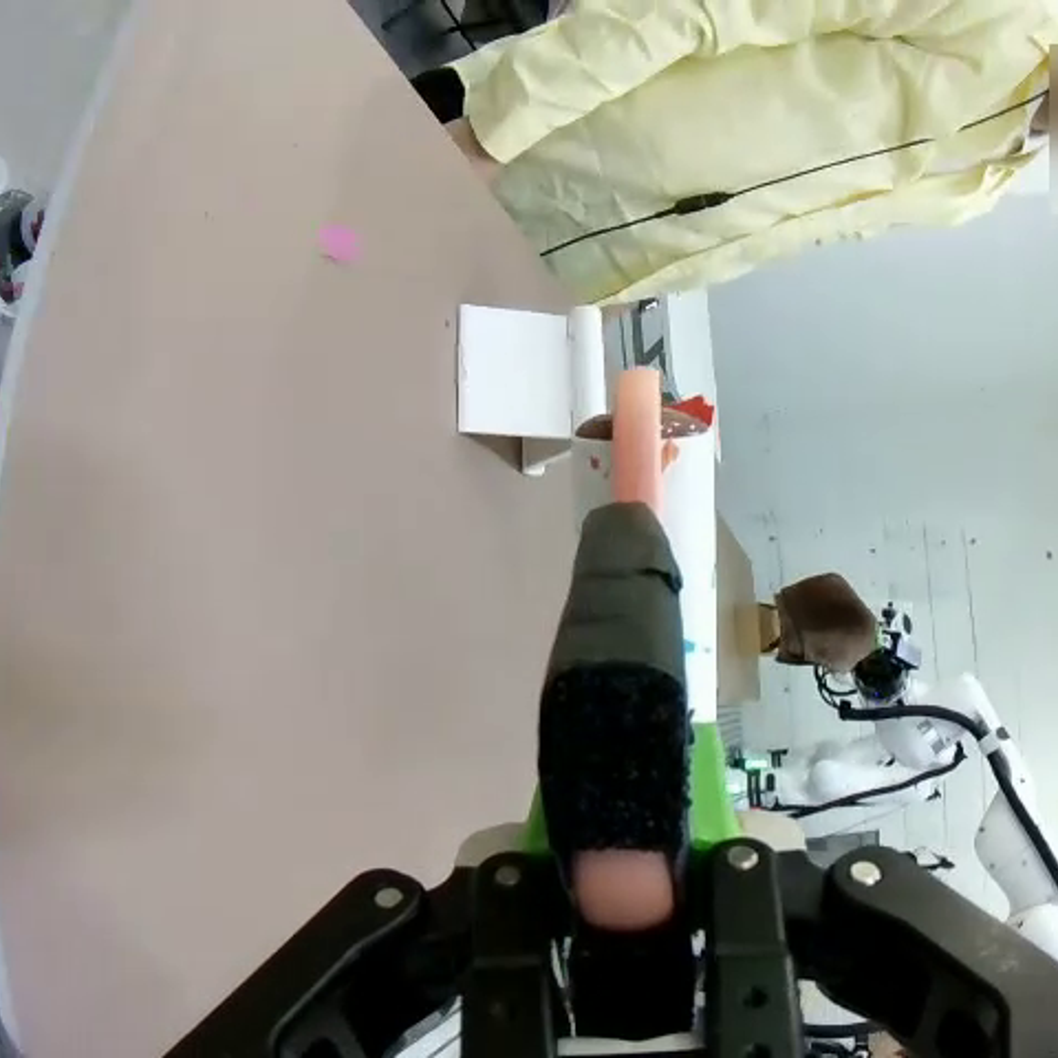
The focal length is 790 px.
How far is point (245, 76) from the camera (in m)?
0.32
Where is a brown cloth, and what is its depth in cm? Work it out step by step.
Location: (827, 622)
Edges: (781, 623), (876, 623)
Apparent size = 876 - 781 = 95 px
Physical size ≈ 12.9 cm
Depth = focal length × physical size / apparent size = 790 × 12.9 / 95 = 107.3 cm
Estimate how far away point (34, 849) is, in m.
0.20
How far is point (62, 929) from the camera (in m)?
0.20
